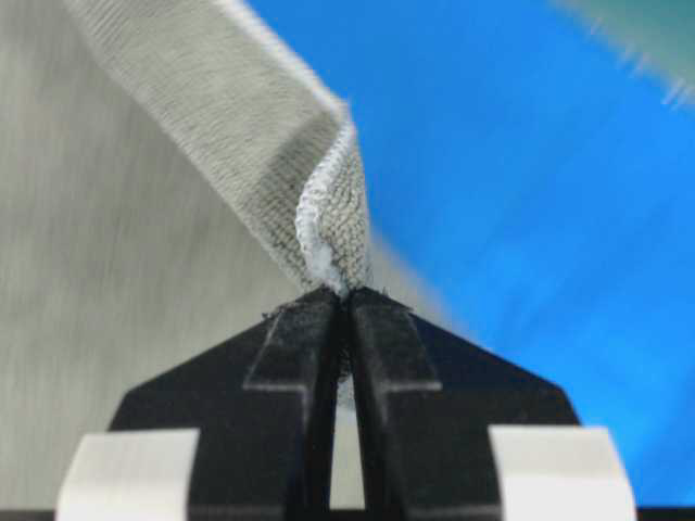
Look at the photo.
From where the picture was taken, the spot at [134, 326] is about 34.0 cm away.
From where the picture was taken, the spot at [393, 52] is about 37.5 cm away.
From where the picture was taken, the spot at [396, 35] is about 37.7 cm away.
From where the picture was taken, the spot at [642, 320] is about 36.9 cm away.
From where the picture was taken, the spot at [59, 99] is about 35.5 cm away.
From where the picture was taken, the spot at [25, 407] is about 32.7 cm away.
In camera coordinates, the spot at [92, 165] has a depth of 35.1 cm.
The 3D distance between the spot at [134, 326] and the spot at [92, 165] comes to 8.3 cm.
